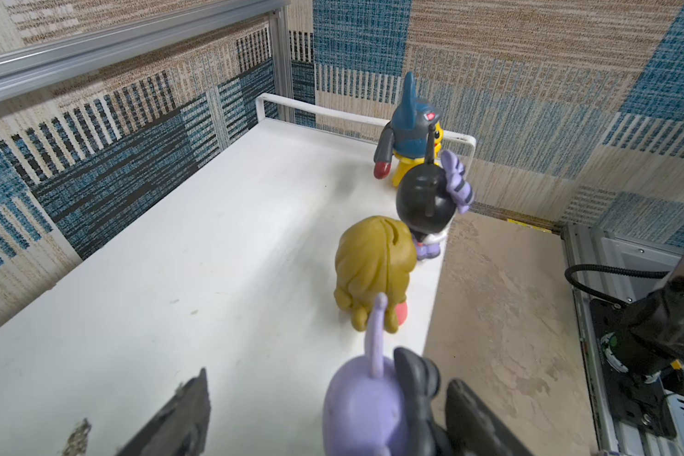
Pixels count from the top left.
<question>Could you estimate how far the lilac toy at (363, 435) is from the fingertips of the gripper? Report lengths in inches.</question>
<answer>Around 0.7 inches.</answer>
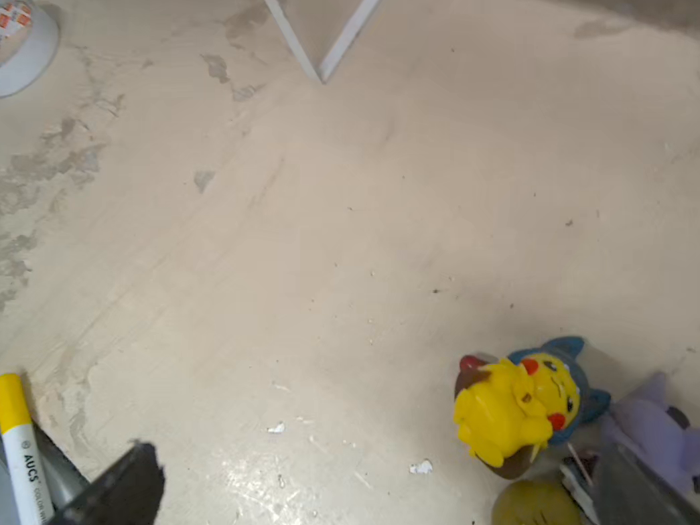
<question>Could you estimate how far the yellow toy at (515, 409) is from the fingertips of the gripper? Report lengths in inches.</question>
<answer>Around 4.2 inches.</answer>
